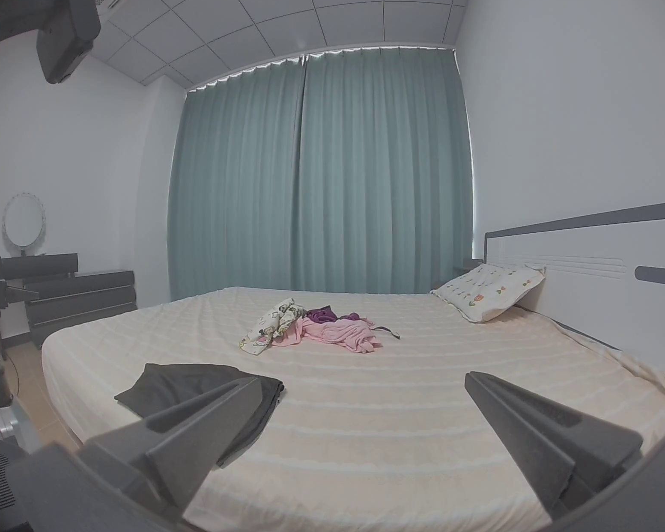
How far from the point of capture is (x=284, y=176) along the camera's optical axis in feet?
6.62

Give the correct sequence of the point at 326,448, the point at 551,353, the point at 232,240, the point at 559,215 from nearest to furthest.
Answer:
1. the point at 326,448
2. the point at 551,353
3. the point at 559,215
4. the point at 232,240

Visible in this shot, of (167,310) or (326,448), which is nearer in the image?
(326,448)

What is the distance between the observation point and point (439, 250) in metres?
1.78

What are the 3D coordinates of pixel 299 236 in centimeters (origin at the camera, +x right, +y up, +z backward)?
(-29.8, 27.1, -201.7)

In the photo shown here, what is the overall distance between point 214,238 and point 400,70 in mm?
2568

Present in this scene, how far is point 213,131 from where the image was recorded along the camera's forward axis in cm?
219.8

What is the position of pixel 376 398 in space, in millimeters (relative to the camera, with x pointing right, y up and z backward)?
(88, -281, -420)

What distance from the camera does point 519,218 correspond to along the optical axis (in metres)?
0.98

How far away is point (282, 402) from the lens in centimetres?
41.6

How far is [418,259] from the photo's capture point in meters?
1.83

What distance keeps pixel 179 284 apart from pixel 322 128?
7.659 ft

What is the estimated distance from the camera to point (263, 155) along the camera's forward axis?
2.06m

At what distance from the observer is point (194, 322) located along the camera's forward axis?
34.15 inches

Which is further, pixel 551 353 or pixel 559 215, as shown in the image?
pixel 559 215

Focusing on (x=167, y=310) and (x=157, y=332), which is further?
(x=167, y=310)

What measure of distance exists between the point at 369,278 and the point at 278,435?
5.431ft

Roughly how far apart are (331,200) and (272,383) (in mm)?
1713

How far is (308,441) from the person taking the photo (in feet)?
1.02

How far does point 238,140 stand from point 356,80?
136.3cm

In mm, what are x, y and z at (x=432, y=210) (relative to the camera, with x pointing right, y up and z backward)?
(850, 479, -1760)

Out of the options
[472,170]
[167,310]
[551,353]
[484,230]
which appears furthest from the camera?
[472,170]

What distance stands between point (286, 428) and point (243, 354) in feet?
1.14
